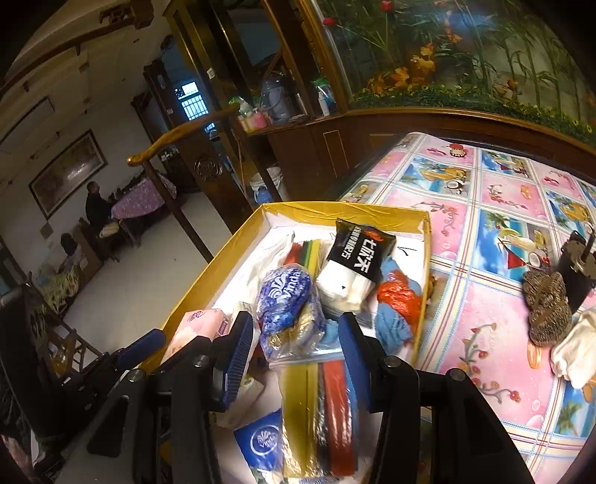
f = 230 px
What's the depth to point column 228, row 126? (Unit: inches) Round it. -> Point column 228, row 126 sits about 69 in away.
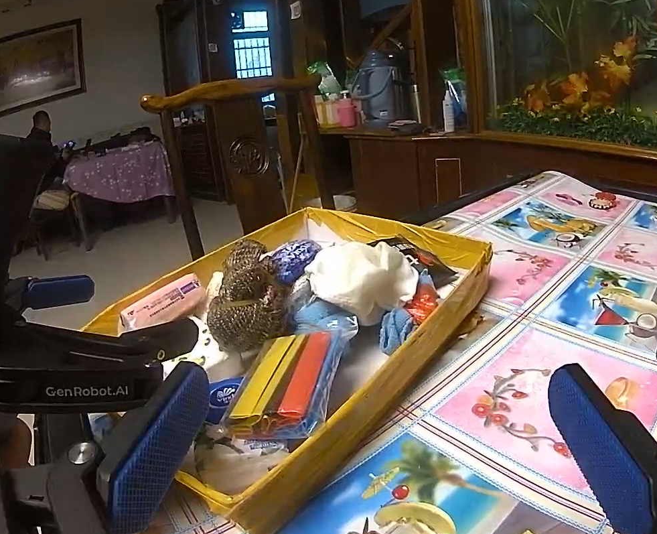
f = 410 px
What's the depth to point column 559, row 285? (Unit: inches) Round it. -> Point column 559, row 285 sits about 14 in away.
